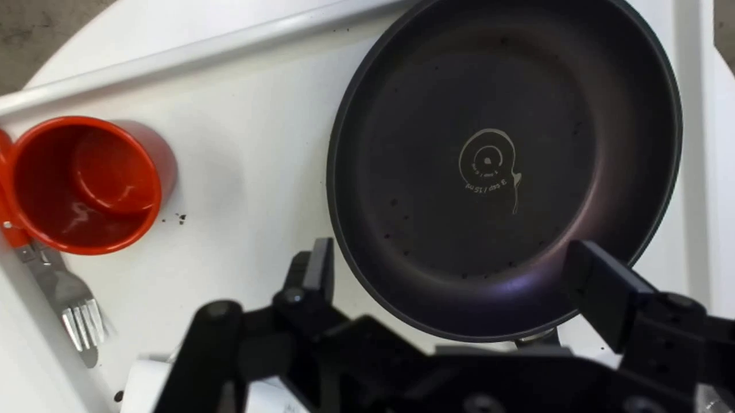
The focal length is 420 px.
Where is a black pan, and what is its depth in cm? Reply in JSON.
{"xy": [488, 230], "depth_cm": 40.9}
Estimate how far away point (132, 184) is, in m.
0.34
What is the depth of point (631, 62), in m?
0.30
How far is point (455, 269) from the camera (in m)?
0.41
